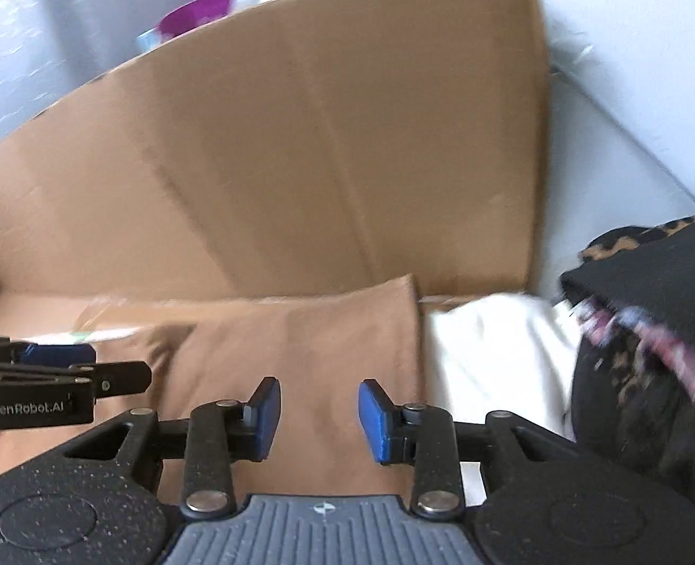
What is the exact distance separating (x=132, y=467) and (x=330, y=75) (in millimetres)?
170

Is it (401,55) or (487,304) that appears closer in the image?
(401,55)

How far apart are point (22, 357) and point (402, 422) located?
0.808 ft

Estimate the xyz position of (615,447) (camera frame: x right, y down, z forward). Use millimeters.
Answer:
(107, 64, 120)

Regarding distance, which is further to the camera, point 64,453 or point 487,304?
point 487,304

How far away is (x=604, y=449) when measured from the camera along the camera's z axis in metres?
0.13

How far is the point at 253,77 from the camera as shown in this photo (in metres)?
0.17

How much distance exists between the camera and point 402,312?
223mm

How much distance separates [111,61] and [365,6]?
0.31m

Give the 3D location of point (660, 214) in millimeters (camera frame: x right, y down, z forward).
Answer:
(214, -47, 204)

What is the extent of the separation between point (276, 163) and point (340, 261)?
8.3cm

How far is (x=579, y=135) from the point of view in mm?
190

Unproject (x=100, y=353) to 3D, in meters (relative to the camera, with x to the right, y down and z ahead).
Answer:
(-0.198, 0.056, 0.271)

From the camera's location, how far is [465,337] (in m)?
0.22

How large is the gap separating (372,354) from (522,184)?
12.3 centimetres

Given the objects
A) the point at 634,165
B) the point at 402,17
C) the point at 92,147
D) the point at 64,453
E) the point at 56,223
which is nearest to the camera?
the point at 64,453

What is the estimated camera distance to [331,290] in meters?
0.29

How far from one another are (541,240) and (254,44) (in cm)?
20.0

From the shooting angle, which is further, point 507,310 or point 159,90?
point 507,310

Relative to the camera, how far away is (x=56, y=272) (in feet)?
1.25

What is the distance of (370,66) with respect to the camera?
0.520ft

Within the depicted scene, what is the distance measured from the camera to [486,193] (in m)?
0.20

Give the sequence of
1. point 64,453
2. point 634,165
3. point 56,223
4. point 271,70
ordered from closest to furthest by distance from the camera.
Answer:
point 64,453 → point 271,70 → point 634,165 → point 56,223
